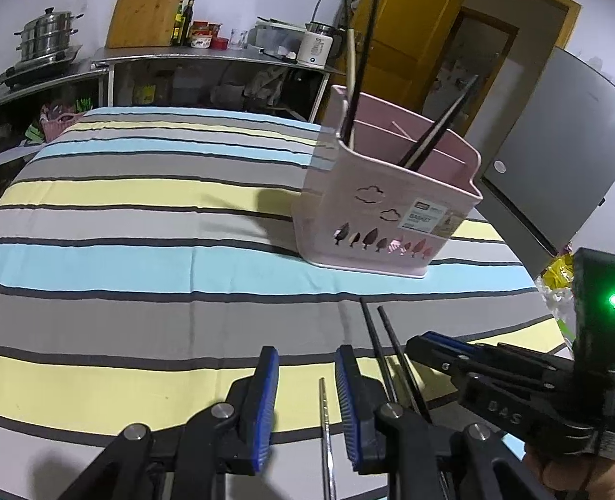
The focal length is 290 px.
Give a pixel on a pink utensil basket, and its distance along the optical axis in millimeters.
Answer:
(385, 200), 222 millimeters

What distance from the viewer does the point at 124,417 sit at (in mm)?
123

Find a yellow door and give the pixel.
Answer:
(418,23)

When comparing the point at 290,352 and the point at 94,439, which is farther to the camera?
the point at 290,352

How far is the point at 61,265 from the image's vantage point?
6.77 inches

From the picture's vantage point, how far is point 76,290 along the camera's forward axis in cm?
16.4

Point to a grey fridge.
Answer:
(561, 152)

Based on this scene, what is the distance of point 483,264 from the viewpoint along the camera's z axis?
1.154 ft

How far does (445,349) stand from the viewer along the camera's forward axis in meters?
0.176

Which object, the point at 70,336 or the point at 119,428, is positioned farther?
the point at 70,336

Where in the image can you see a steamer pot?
(47, 40)

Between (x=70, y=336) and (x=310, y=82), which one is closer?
(x=70, y=336)

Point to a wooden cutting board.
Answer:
[145, 9]

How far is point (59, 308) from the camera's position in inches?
5.90

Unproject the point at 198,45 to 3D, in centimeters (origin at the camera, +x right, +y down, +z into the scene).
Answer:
(-50.5, -98.9, 107.3)

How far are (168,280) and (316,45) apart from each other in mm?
1349

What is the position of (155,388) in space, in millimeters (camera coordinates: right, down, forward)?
(-91, 80, 143)

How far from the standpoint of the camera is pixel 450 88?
3.115 metres

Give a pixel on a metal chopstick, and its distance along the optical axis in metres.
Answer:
(324, 433), 0.155 metres

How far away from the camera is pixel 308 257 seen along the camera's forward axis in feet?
0.847

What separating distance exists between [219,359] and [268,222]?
0.480 ft

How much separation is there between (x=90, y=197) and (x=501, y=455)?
340 millimetres

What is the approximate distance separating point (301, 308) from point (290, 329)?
0.022m
